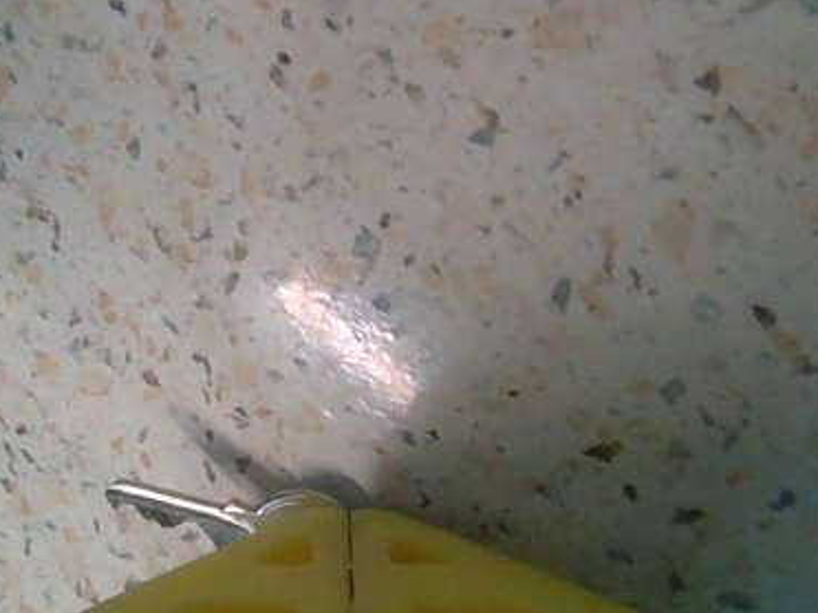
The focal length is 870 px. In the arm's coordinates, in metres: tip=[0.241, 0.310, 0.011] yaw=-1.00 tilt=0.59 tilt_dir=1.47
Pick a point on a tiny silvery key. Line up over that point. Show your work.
Tiny silvery key: at (186, 510)
Where the gripper would land: (366, 541)
Offset right in the image ≈ -0.026 m
Offset up in the image ≈ -0.002 m
Image right, in the arm's axes = (cos(yaw), sin(yaw)) = (cos(-1.00), sin(-1.00)) = (0.540, -0.841)
Image up, in the arm's axes = (-sin(yaw), cos(yaw)) = (0.841, 0.540)
Move = offset right * image right + offset up * image up = -0.026 * (0.540, -0.841) + (-0.002) * (0.841, 0.540) = (-0.016, 0.021) m
Target = tip + move = (0.241, 0.310) + (-0.016, 0.021) = (0.225, 0.331) m
Distance to move = sqrt((-0.016)^2 + 0.021^2) = 0.026 m
Already lined up (within 0.02 m)? 0.026 >= 0.02, so no
